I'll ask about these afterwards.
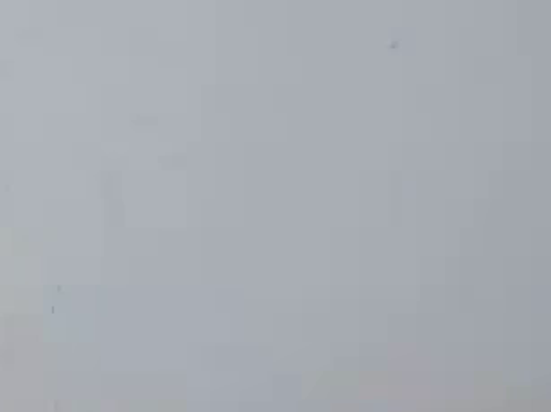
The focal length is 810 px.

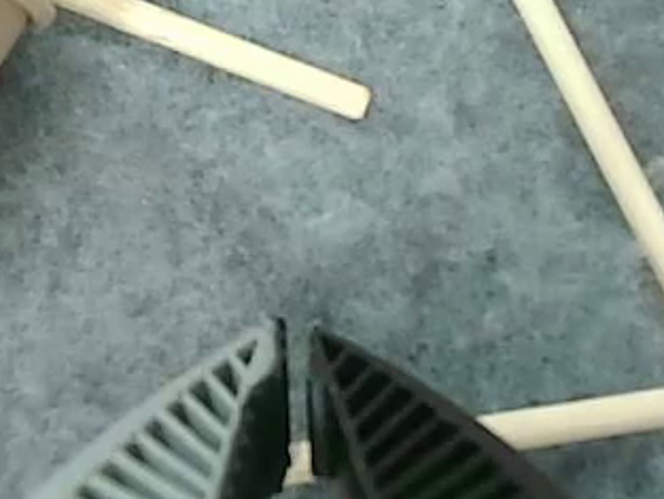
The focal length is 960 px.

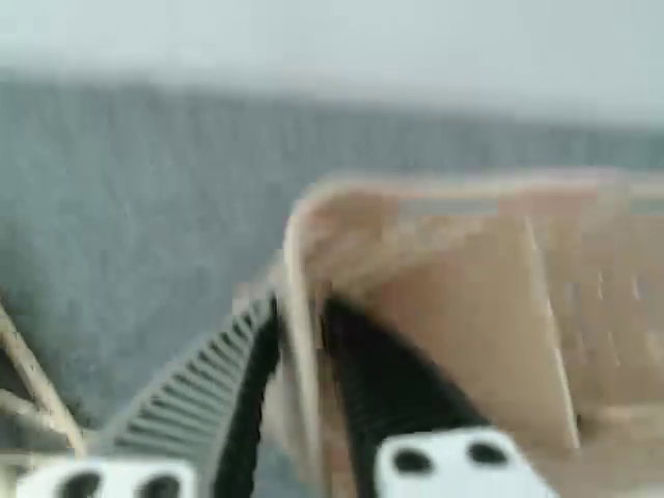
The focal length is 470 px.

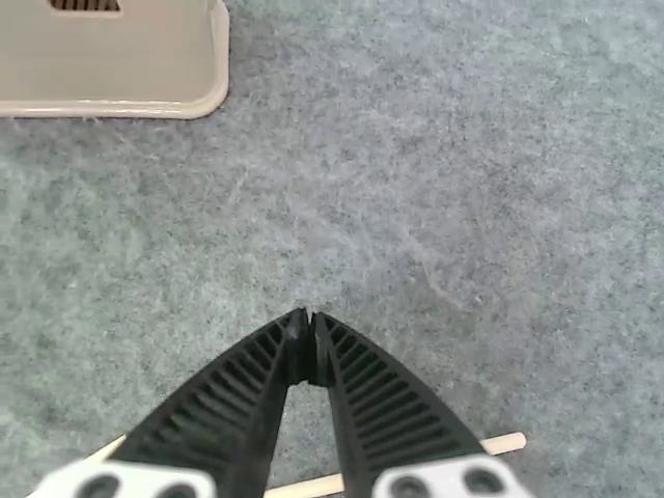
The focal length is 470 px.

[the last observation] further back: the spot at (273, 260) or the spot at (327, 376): the spot at (273, 260)
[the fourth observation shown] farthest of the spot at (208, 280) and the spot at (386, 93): the spot at (386, 93)
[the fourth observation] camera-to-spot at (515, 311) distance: 20 centimetres
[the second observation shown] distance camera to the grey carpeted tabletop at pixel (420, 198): 15 centimetres
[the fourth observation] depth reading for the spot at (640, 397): 19 centimetres
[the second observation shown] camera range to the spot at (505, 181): 15 centimetres
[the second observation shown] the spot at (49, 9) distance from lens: 15 centimetres
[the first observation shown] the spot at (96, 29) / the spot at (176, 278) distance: 11 centimetres
